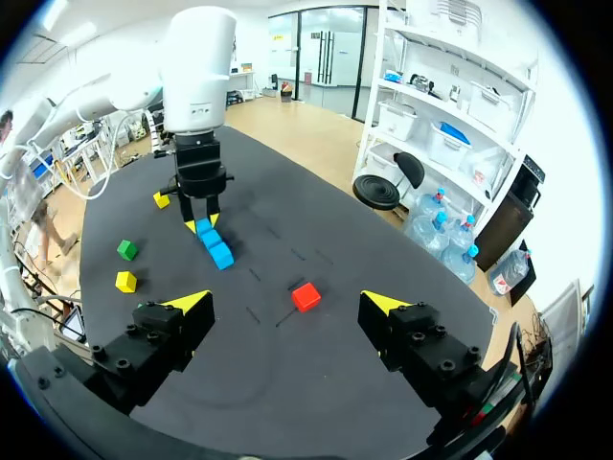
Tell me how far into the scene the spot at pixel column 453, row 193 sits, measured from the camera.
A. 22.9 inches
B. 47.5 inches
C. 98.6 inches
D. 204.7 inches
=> B
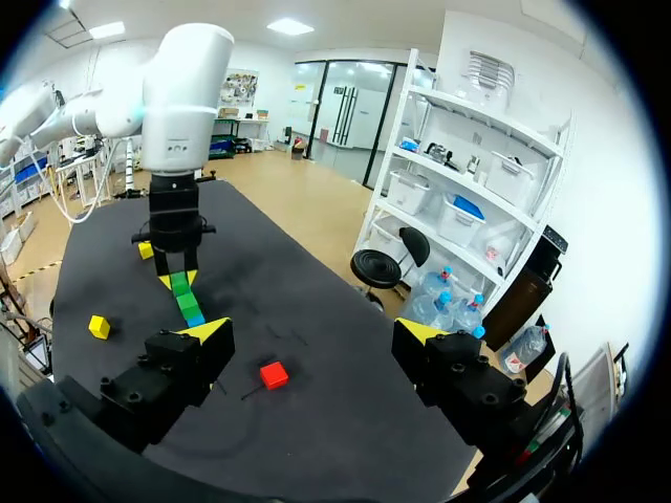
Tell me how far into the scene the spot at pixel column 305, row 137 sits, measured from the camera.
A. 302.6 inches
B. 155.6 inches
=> B
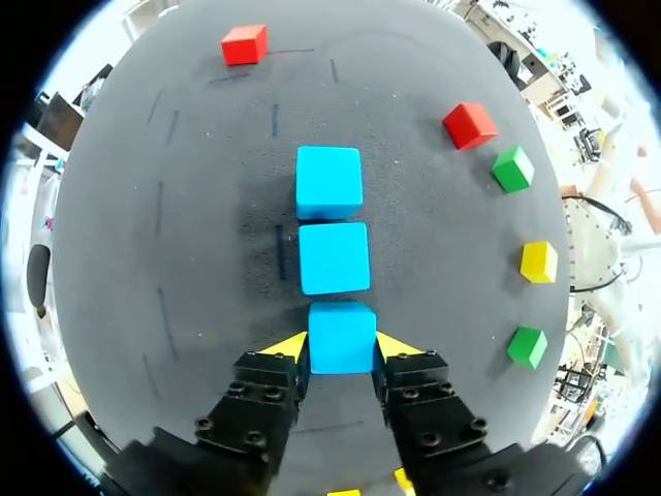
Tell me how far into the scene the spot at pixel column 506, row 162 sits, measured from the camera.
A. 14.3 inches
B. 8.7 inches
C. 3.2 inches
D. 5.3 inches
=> D
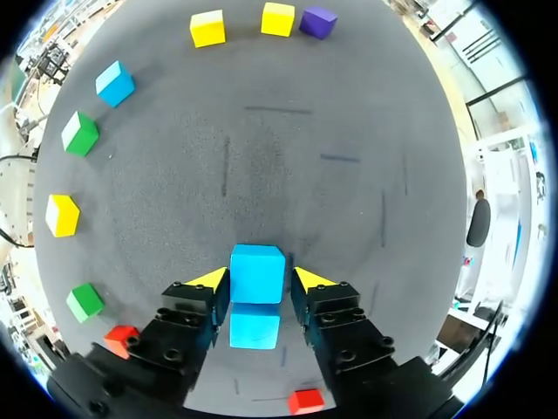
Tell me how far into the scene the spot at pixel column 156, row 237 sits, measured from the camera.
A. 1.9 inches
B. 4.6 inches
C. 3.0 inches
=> B
